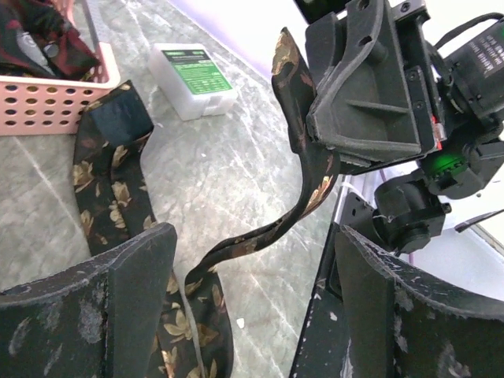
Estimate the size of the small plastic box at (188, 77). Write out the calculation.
True size ≈ 11.7 cm
Opposite edges: (163, 43), (215, 114)
Size in the image = √((215 − 163)² + (114 − 43)²) = 88 px
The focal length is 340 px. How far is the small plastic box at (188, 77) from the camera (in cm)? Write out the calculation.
Depth = focal length × true size ÷ size in the image = 340 × 11.7 ÷ 88 = 45.2 cm
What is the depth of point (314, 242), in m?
0.479
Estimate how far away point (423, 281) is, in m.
0.085
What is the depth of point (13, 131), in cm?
32.4
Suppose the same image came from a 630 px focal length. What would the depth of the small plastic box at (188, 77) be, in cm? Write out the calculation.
Depth = focal length × true size ÷ size in the image = 630 × 11.7 ÷ 88 = 83.8 cm
